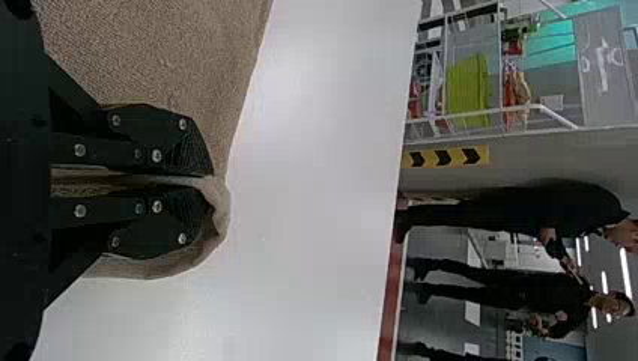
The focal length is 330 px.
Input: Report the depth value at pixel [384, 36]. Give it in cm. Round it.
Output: 58 cm
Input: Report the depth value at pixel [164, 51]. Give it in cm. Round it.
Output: 22 cm
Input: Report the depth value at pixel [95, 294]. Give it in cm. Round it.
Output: 18 cm
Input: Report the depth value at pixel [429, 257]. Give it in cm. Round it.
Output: 377 cm
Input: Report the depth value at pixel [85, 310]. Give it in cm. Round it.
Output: 18 cm
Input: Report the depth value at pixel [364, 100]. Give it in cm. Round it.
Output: 50 cm
